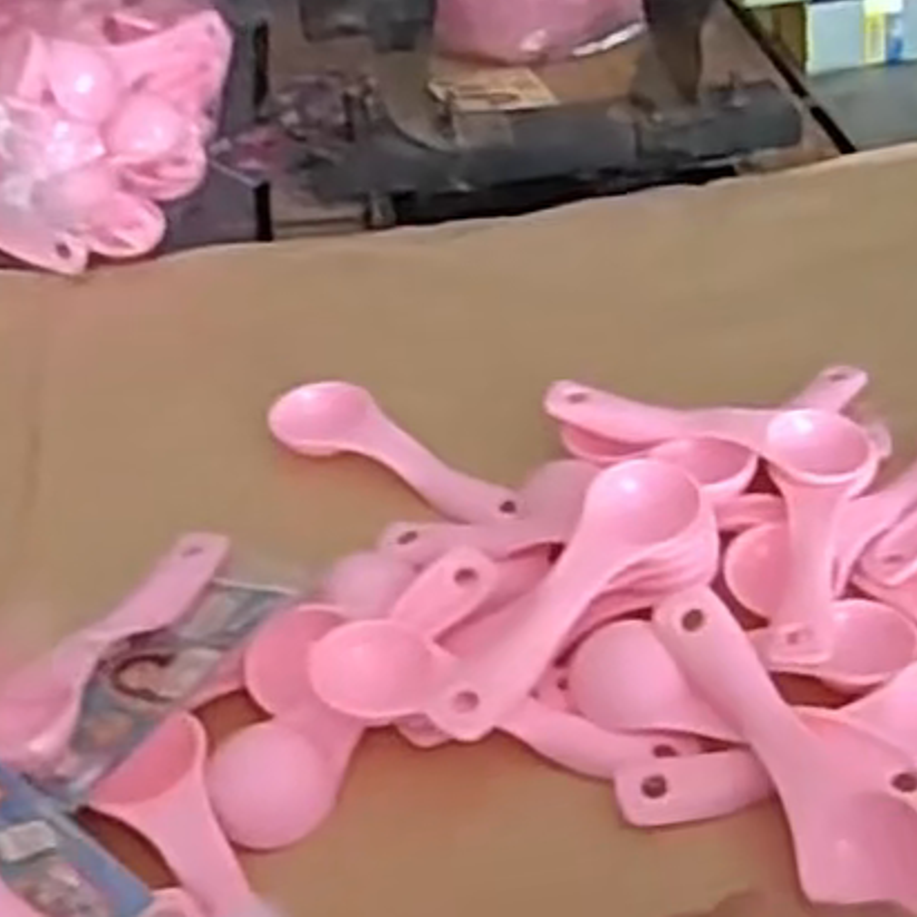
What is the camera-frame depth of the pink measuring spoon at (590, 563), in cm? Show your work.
Edge pixels: (422, 711), (708, 503)
Physical span across the line of sight ~ 10.6 cm
Apparent span = sqrt((708 - 422)**2 + (711 - 503)**2) = 354 px
Focal length ~ 1500 px
Distance from the camera = focal length * physical span / apparent span = 1500 * 10.6 / 354 = 44.9 cm
